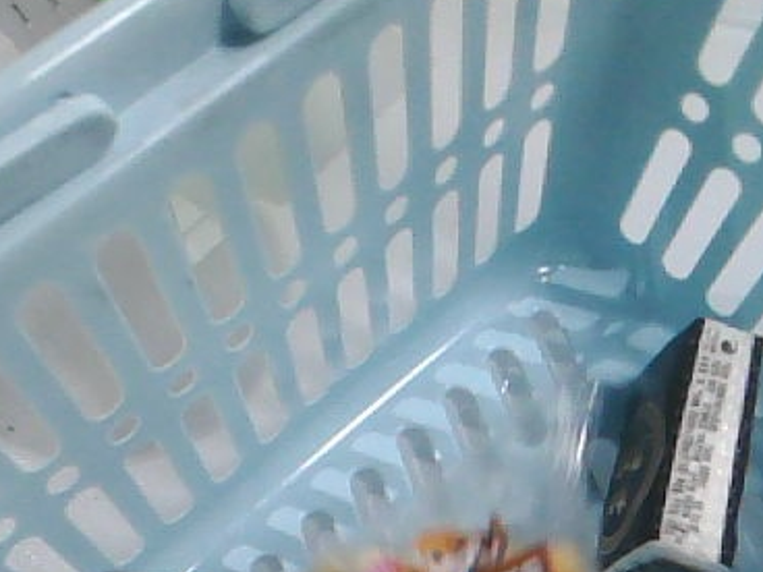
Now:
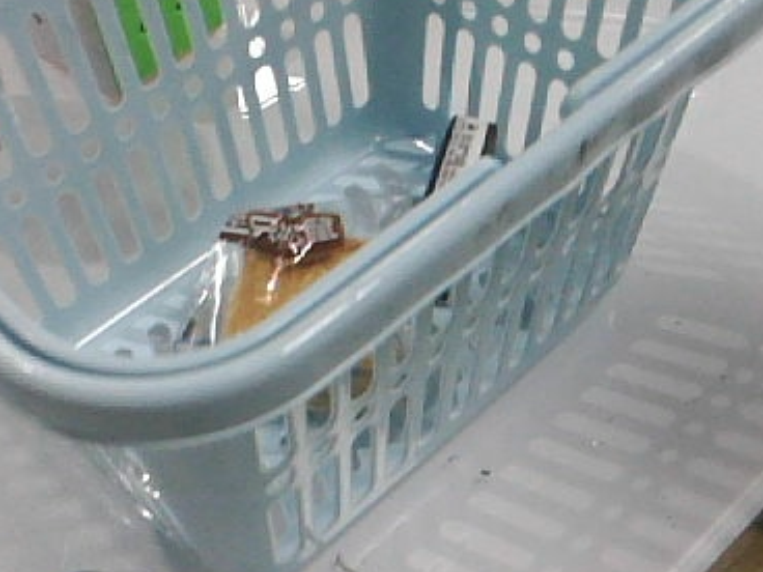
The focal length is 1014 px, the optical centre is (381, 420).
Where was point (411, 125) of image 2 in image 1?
[595, 251]
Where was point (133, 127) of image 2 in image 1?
[195, 373]
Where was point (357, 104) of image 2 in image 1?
[521, 227]
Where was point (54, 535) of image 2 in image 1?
out of view
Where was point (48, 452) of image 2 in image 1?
out of view
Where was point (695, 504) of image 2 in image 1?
out of view
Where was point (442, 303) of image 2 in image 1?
out of view
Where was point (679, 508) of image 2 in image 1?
out of view
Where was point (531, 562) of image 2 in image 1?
out of view
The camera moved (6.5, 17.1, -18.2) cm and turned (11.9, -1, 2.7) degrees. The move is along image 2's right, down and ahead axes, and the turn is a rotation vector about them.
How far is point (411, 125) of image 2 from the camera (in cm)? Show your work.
In image 1: (595, 251)
Lens distortion: small
Corrected for the turn = (595, 251) rotated by (-11.9, 1, -2.7) degrees = (607, 453)
Disparity in y = 453 - 125 = 328 px
Pixels from centre = 453 - 420 = 33 px
Depth = (focal length × move down - pixels from centre × move ahead) / disparity = (1014 × 17.1 - 33 × (-18.2)) / 328 = (17339.4 - (-600.6)) / 328 = 17940 / 328 = 54.7 cm
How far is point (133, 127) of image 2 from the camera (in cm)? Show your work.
In image 1: (195, 373)
Lens distortion: small
Corrected for the turn = (195, 373) rotated by (-11.9, 1, -2.7) degrees = (214, 593)
Disparity in y = 593 - 127 = 466 px
Pixels from centre = 593 - 420 = 173 px
Depth = (focal length × move down - pixels from centre × move ahead) / disparity = (1014 × 17.1 - 173 × (-18.2)) / 466 = (17339.4 - (-3148.6)) / 466 = 20488 / 466 = 44.0 cm
